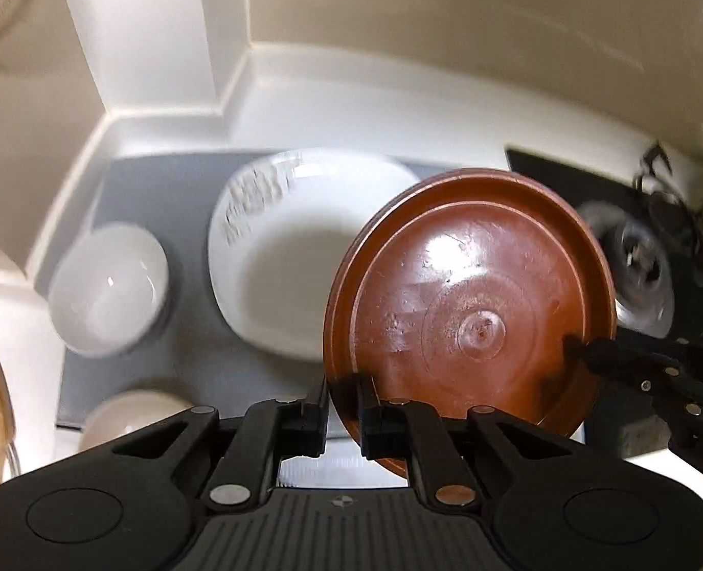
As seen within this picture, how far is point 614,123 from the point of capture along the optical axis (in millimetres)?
509

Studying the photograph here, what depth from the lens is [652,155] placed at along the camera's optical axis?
50.7 cm

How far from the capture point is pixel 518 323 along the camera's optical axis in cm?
17.9

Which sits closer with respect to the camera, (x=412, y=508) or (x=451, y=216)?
(x=412, y=508)

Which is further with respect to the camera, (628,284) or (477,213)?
(628,284)

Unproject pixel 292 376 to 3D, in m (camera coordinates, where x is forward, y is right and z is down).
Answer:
(0.300, -0.047, 0.073)

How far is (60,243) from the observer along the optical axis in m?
0.301

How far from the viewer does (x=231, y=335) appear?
1.015 ft

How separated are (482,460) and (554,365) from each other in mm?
126

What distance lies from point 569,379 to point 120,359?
1.091 ft

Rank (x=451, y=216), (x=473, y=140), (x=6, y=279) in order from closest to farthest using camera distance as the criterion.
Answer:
(x=451, y=216)
(x=6, y=279)
(x=473, y=140)

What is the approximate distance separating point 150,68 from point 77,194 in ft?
0.508

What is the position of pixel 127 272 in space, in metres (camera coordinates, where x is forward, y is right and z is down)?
(0.310, -0.204, -0.013)

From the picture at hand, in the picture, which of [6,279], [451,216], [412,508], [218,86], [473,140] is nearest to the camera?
[412,508]

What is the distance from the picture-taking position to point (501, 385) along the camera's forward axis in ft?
0.589

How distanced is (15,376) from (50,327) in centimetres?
6.5

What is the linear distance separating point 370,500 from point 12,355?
399 mm

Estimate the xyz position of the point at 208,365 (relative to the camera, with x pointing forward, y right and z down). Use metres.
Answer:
(0.294, -0.117, 0.065)

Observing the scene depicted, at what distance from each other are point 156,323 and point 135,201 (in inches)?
5.84

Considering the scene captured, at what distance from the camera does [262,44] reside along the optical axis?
457mm

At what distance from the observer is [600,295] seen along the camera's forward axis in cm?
17.0

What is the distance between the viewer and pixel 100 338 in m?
0.279
